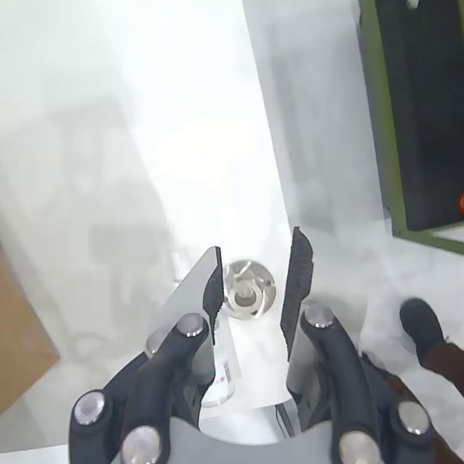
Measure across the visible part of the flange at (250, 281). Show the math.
Actual size ≈ 5.4 cm
Opposite edges: (250, 260), (250, 319)
Size in pixels = 319 - 260 = 59 px
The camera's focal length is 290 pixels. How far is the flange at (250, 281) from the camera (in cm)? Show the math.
Distance = focal length × actual size / size in pixels = 290 × 5.4 / 59 = 26.5 cm
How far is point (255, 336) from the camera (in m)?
0.279
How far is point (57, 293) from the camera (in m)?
0.267
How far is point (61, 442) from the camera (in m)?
0.297
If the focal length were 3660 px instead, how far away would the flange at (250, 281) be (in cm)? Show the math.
Distance = focal length × actual size / size in pixels = 3660 × 5.4 / 59 = 335.0 cm
